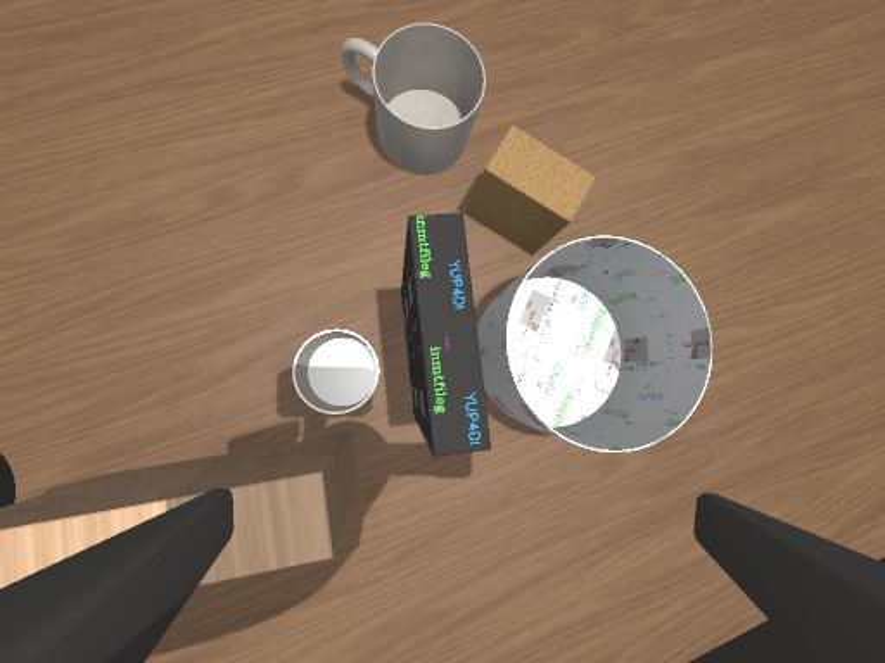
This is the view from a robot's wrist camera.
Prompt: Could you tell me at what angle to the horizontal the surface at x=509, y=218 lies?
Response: 90 degrees

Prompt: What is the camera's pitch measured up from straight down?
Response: 9 degrees

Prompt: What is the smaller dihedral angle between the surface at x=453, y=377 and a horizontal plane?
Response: 0 degrees

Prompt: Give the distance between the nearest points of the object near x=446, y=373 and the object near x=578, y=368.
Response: 30 mm

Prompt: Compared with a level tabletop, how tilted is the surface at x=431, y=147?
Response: 89 degrees

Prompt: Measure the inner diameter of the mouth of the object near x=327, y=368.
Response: 56 mm

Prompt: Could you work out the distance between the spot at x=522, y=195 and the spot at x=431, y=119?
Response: 135 mm

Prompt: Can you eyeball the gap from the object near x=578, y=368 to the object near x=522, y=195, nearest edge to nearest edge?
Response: 19 mm

